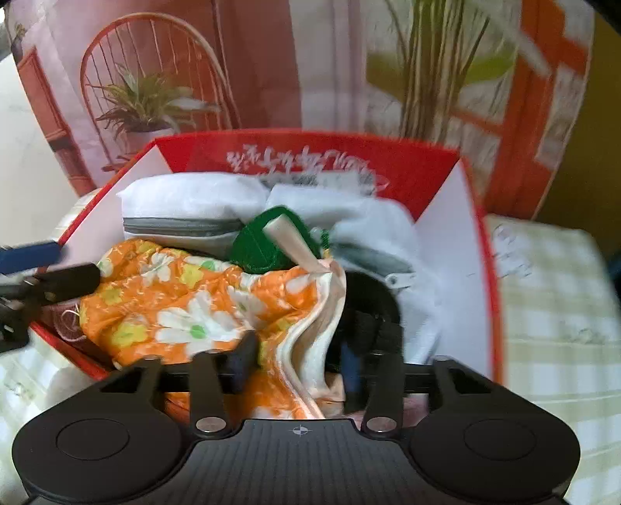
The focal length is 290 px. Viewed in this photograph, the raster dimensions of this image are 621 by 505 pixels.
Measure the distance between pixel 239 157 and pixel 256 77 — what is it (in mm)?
201

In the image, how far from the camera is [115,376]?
7.1 cm

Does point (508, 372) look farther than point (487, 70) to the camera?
No

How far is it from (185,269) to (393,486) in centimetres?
16.0

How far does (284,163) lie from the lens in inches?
10.15

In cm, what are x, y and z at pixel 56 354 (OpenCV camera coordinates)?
(-29.6, 10.4, 25.3)

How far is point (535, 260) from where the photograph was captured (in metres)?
0.280

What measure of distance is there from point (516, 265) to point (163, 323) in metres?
0.369

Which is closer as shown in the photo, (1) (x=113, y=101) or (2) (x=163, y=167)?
(2) (x=163, y=167)

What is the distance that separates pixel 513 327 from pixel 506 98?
0.936 feet

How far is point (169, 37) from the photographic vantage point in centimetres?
32.2

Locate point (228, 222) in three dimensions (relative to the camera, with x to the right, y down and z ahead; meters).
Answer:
(-0.050, -0.035, 0.205)

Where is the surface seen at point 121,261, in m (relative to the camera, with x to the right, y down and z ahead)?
(-0.123, -0.006, 0.177)

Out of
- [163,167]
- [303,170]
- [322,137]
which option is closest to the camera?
[322,137]

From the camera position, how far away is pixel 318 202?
0.199 meters

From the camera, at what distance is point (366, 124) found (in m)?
0.370

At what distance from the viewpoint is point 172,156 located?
0.933 ft

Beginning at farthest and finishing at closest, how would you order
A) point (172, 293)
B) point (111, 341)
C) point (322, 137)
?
1. point (322, 137)
2. point (172, 293)
3. point (111, 341)

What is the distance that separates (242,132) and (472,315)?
239 mm

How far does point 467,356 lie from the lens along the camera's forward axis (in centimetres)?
12.3

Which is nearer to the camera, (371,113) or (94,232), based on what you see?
(94,232)

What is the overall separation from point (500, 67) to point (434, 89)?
102mm

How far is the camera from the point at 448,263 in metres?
0.178
